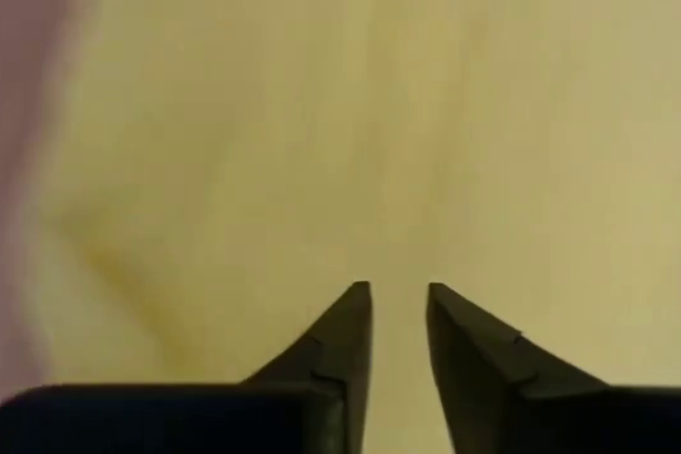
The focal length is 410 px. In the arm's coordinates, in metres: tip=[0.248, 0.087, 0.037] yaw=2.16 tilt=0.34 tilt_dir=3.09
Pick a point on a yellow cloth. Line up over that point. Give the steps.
Yellow cloth: pixel (503, 146)
Spot straight below the gripper: (374, 277)
Gap right in the picture ≈ 0.050 m
Gap up in the picture ≈ 0.047 m
Picture right, in the arm's axes = (cos(yaw), sin(yaw)) = (cos(2.16), sin(2.16)) = (-0.556, 0.831)
Picture up, in the arm's axes = (-sin(yaw), cos(yaw)) = (-0.831, -0.556)
Move = gap right × picture right + gap up × picture up = 0.050 × (-0.556, 0.831) + 0.047 × (-0.831, -0.556) = (-0.067, 0.015) m
Target = tip + move = (0.248, 0.087) + (-0.067, 0.015) = (0.181, 0.102) m
Distance to move = √((-0.067)² + 0.015²) = 0.069 m
Lined up already (within 0.02 m)? 0.069 ≥ 0.02, so no
